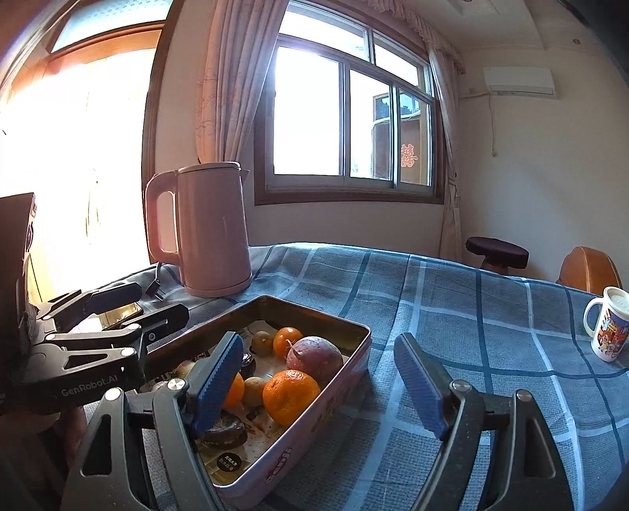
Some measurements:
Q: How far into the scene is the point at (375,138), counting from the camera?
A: 157.2 centimetres
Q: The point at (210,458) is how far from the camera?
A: 12.6 centimetres
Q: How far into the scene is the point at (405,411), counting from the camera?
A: 17.6 centimetres
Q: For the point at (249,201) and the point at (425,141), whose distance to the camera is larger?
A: the point at (425,141)
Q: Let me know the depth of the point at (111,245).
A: 80.5 centimetres
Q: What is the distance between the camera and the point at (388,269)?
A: 40.6 centimetres
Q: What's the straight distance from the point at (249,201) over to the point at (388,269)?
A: 91.1 centimetres
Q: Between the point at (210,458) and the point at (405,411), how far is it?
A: 16.6 centimetres
